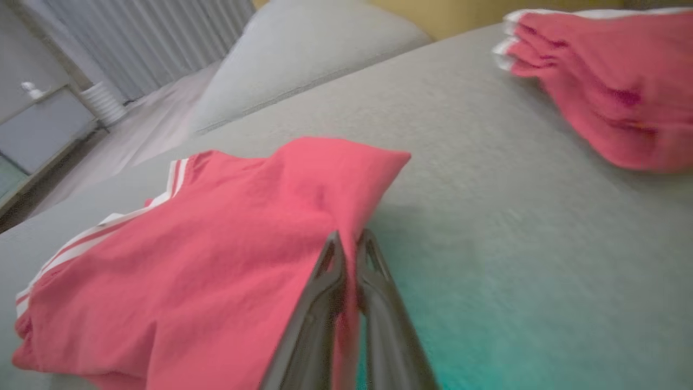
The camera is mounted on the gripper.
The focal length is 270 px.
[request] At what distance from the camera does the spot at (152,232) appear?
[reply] 14.6 centimetres from the camera.
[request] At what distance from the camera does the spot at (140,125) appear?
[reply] 219.5 centimetres from the camera.
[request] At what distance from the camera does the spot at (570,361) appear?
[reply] 9.7 centimetres from the camera.
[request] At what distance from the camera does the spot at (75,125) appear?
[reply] 209.8 centimetres from the camera.
